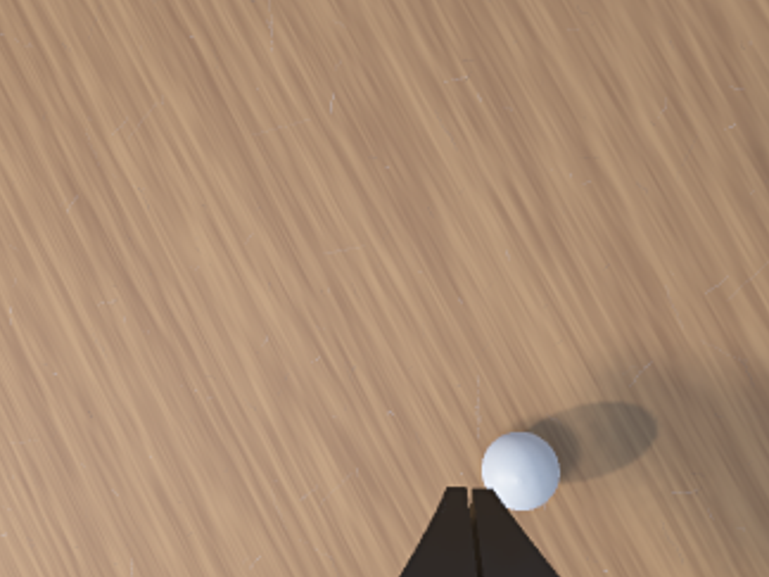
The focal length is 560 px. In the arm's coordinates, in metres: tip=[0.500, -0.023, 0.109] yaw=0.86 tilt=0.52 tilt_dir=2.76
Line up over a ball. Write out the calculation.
Ball: pixel (520, 471)
Where the gripper would land: (492, 425)
Error right in the picture ≈ 0.011 m
Error up in the picture ≈ -0.009 m
Picture right, in the arm's axes = (cos(yaw), sin(yaw)) = (cos(0.86), sin(0.86)) = (0.652, 0.758)
Picture up, in the arm's axes = (-sin(yaw), cos(yaw)) = (-0.758, 0.652)
Move = error right · picture right + error up · picture up = 0.011 · (0.652, 0.758) + (-0.009) · (-0.758, 0.652) = (0.014, 0.002) m
Target = tip + move = (0.500, -0.023) + (0.014, 0.002) = (0.514, -0.021) m
Length of the move = √(0.014² + 0.002²) = 0.014 m
Lined up before moving (within 0.02 m)? 0.014 < 0.02, so yes
